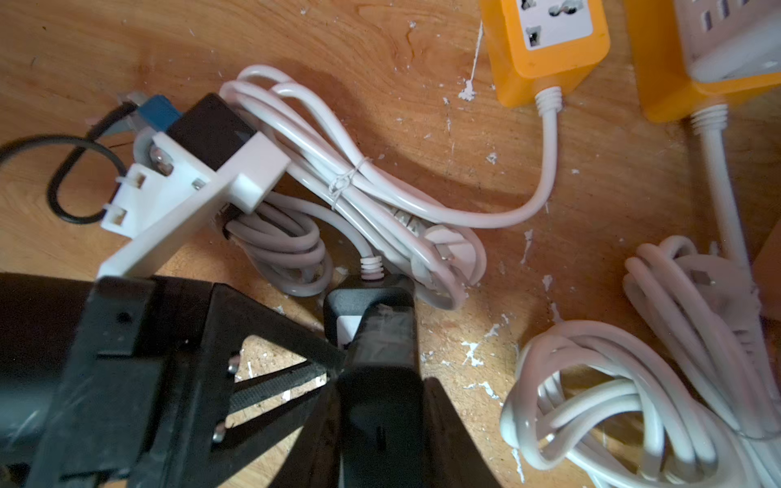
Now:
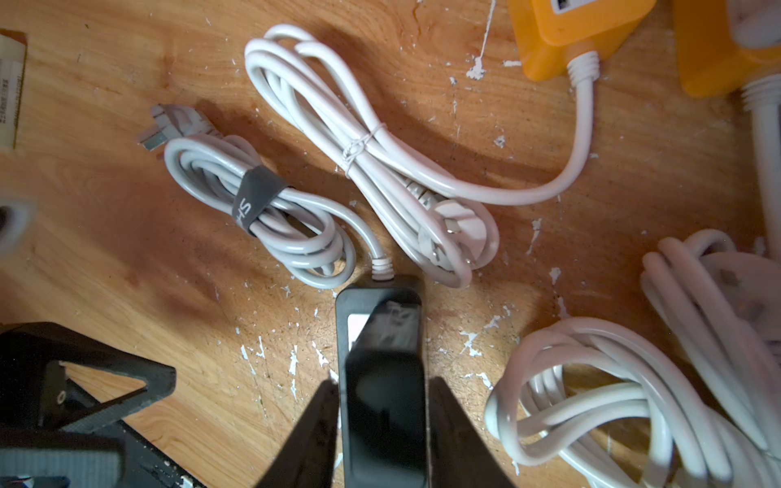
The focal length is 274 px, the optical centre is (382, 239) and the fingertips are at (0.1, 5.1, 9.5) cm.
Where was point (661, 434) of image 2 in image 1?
[653, 425]
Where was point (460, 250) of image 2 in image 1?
[453, 274]
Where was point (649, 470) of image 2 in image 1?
[642, 461]
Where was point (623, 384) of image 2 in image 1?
[615, 381]
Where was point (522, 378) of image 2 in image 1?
[534, 382]
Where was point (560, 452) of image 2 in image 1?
[568, 453]
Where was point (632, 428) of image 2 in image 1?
[624, 423]
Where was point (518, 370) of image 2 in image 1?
[532, 376]
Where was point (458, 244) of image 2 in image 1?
[450, 267]
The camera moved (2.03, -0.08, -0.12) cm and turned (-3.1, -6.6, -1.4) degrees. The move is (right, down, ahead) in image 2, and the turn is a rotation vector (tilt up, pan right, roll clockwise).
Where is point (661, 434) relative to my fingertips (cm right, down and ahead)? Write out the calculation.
Match in image 1: (653, 425)
Lens distortion: small
Without the rotation = (653, 425) rotated by (3.1, 6.6, 1.4) degrees = (706, 434)
Disparity in x = 706 - 661 = 45 px
Pixels from centre = 706 - 382 = 324 px
Depth = (focal length · move right - pixels from centre · move ahead) / disparity = (274 · 2.03 - 324 · (-0.12)) / 45 = (556.22 - (-38.88)) / 45 = 595.1 / 45 = 13.2 cm
Right of the camera ≈ 13.5 cm
Down from the camera ≈ 8.8 cm
Offset = (right, down, depth) - fingertips = (13.5, 8.8, 13.2) - (0.1, 5.1, 9.5) = (13.4, 3.7, 3.7) cm
Is that point where the fingertips would close? no
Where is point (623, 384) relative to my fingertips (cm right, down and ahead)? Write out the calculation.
Match in image 1: (615, 381)
Lens distortion: small
Without the rotation = (615, 381) rotated by (3.1, 6.6, 1.4) degrees = (664, 384)
Disparity in x = 664 - 623 = 41 px
Pixels from centre = 664 - 382 = 282 px
Depth = (focal length · move right - pixels from centre · move ahead) / disparity = (274 · 2.03 - 282 · (-0.12)) / 41 = (556.22 - (-33.84)) / 41 = 590.06 / 41 = 14.4 cm
Right of the camera ≈ 12.7 cm
Down from the camera ≈ 7.2 cm
Offset = (right, down, depth) - fingertips = (12.7, 7.2, 14.4) - (0.1, 5.1, 9.5) = (12.6, 2.1, 4.9) cm
Is that point where the fingertips would close? no
